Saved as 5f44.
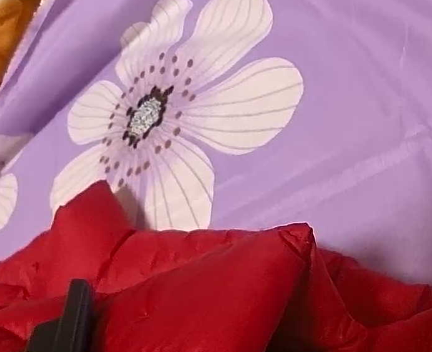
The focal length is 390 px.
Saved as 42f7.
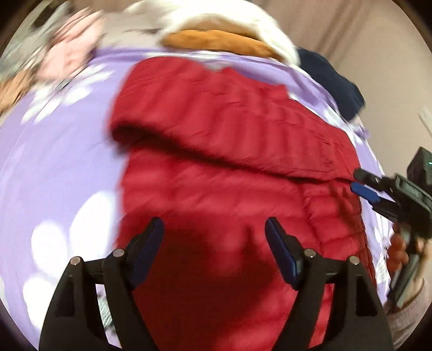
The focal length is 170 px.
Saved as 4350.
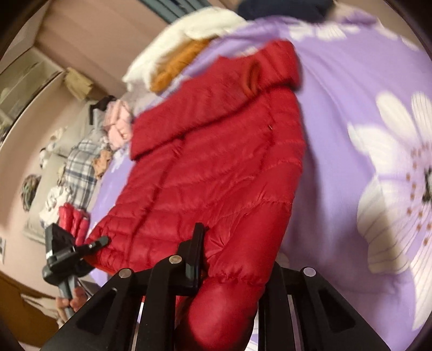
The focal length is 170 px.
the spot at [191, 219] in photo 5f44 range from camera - 0.206 meters
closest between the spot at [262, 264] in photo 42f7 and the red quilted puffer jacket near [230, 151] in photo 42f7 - the spot at [262, 264] in photo 42f7
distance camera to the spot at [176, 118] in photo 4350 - 0.301 meters
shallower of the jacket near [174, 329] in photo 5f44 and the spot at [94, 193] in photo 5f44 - the jacket near [174, 329] in photo 5f44
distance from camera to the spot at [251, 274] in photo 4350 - 0.064 meters
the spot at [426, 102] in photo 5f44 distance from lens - 0.148 meters
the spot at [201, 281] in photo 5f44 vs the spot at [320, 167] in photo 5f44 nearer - the spot at [201, 281] in photo 5f44
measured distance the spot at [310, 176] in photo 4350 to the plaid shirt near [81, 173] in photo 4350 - 1.145 meters
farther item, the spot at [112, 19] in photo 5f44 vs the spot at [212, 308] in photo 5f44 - the spot at [112, 19] in photo 5f44
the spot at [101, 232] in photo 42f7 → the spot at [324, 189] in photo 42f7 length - 0.276 meters
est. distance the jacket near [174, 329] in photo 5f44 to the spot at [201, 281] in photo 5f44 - 0.017 meters
